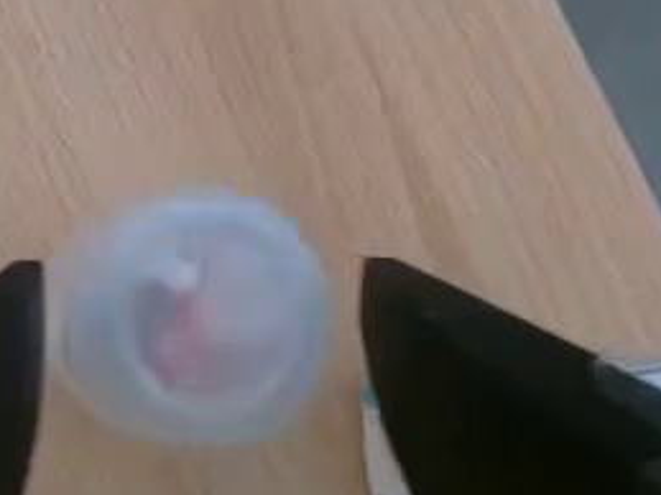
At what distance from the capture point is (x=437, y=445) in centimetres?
9.2

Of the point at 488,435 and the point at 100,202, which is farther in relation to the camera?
the point at 100,202

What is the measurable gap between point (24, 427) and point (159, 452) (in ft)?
0.215

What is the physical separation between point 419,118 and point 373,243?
27mm

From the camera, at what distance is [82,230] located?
14.7cm

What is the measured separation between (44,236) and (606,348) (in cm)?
11.6

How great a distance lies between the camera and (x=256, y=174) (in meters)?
0.164

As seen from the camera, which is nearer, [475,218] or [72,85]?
[72,85]

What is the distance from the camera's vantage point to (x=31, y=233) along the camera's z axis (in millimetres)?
143

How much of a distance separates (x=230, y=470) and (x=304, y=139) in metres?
0.066

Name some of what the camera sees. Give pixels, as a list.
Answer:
- small clear bottle (187, 320)

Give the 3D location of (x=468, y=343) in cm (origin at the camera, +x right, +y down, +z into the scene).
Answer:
(1.3, 0.9, 8.7)

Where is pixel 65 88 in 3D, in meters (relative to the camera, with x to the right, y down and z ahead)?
(-0.049, -0.030, 0.146)

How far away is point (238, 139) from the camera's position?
16.2 cm

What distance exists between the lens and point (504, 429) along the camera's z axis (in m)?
0.080

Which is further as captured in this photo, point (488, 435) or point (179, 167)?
point (179, 167)

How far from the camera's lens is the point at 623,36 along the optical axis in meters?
0.999

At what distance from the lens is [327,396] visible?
0.167 meters
